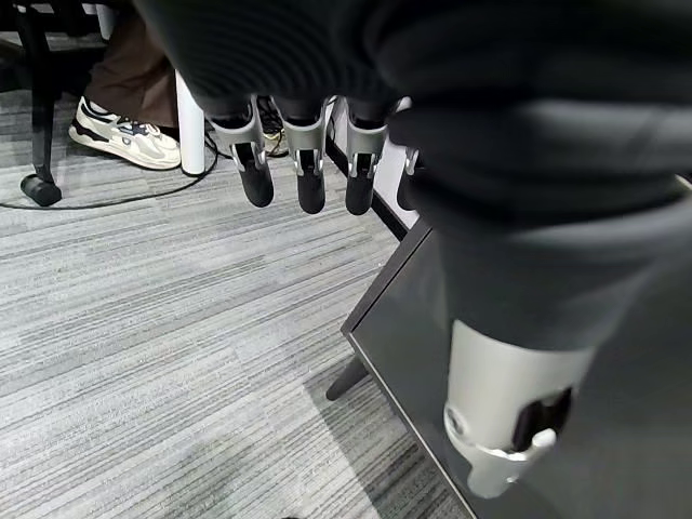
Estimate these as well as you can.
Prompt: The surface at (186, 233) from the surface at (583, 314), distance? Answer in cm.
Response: 81.7 cm.

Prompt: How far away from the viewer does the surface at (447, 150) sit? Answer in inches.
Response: 2.4 in.

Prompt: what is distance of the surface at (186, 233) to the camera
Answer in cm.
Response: 76.2 cm.

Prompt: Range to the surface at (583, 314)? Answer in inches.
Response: 2.8 in.

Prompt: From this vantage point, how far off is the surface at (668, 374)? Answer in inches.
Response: 8.1 in.

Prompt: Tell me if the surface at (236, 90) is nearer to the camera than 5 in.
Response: Yes.

